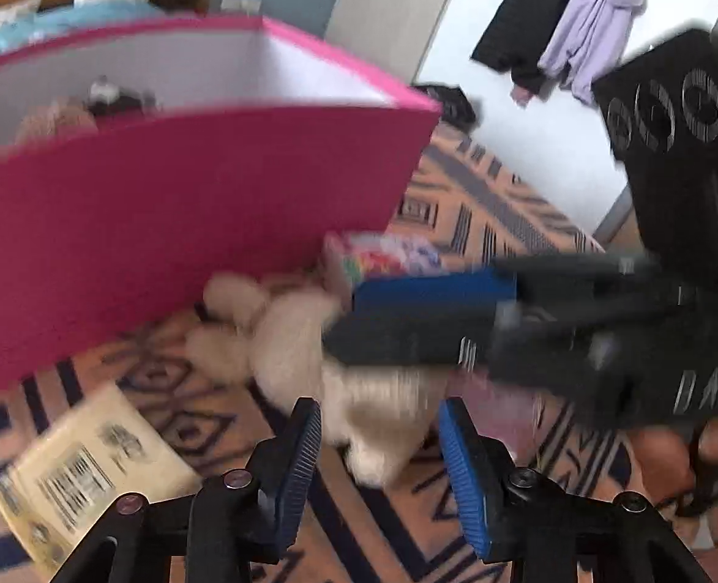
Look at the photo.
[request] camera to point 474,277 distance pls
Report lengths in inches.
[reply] 5.3 inches, roughly.
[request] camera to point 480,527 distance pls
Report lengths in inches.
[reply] 2.4 inches, roughly.
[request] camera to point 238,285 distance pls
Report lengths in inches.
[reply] 6.7 inches, roughly.
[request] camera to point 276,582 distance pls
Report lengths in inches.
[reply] 4.2 inches, roughly.
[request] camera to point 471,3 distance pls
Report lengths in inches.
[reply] 52.4 inches, roughly.
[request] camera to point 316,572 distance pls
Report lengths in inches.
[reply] 4.5 inches, roughly.
